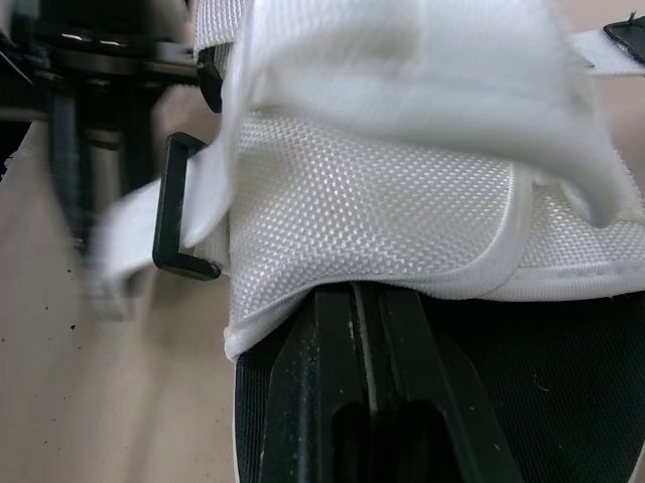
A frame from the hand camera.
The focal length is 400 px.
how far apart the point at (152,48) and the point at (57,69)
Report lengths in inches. 1.2 in.
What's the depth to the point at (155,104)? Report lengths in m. 0.149 m.
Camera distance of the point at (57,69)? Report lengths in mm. 128 mm.
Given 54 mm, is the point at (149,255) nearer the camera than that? No.
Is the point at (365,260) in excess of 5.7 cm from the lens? Yes.
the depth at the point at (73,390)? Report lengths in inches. 4.8 in.
